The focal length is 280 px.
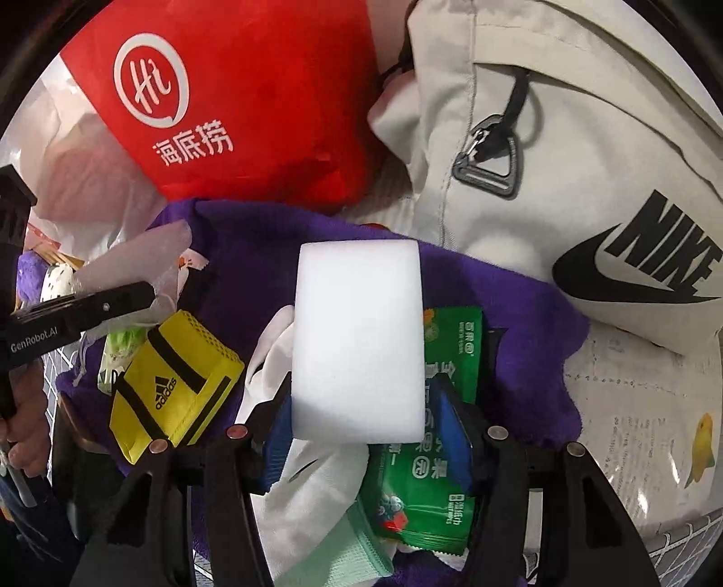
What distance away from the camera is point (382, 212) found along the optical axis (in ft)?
0.68

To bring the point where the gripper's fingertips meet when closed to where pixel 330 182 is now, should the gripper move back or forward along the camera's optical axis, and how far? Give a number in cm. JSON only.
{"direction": "forward", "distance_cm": 4.1}

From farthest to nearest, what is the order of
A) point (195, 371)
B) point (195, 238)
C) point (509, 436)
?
point (195, 238) → point (195, 371) → point (509, 436)

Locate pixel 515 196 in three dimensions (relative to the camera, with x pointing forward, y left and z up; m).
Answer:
(0.107, -0.068, 0.051)

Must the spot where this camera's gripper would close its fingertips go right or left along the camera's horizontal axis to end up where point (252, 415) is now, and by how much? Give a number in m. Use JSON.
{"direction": "left", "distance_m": 0.041}

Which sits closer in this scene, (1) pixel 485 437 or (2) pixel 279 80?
(1) pixel 485 437

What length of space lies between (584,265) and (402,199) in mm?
146

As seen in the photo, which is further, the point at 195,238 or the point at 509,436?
the point at 195,238

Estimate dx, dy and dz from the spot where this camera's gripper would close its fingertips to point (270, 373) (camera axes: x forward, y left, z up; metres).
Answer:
(0.005, 0.051, 0.002)

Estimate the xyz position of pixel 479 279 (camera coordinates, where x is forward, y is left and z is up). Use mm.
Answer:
(137, -59, 15)

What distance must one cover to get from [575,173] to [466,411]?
0.360 ft

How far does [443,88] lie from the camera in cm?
10.5

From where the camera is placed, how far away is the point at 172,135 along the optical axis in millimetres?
139

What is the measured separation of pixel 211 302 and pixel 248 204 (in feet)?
0.26

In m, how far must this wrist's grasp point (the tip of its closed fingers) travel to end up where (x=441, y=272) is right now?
0.07

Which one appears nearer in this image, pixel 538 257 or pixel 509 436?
pixel 509 436

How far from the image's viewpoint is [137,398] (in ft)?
0.43

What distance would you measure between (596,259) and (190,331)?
0.750 ft

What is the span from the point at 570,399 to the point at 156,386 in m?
0.24

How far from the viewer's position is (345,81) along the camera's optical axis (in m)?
0.13

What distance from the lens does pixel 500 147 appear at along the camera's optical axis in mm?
101

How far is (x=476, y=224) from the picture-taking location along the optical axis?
12.9 centimetres

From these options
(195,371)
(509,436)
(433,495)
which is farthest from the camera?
(195,371)

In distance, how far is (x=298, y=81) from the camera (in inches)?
4.05

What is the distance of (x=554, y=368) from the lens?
0.345 ft

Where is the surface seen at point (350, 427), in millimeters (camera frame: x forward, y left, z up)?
(98, 6, -45)
